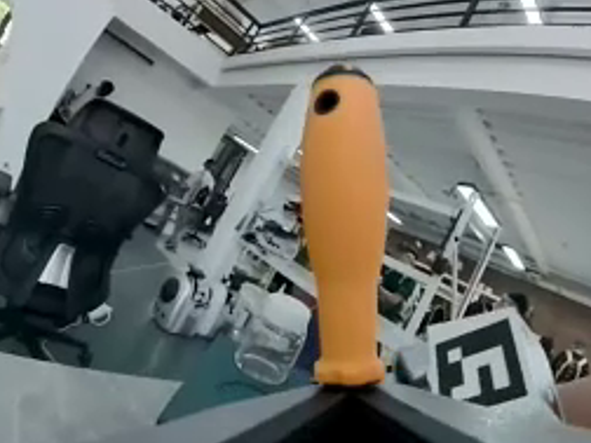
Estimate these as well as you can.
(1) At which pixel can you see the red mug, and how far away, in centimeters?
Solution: No red mug in view
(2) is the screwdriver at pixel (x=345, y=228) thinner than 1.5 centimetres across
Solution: No
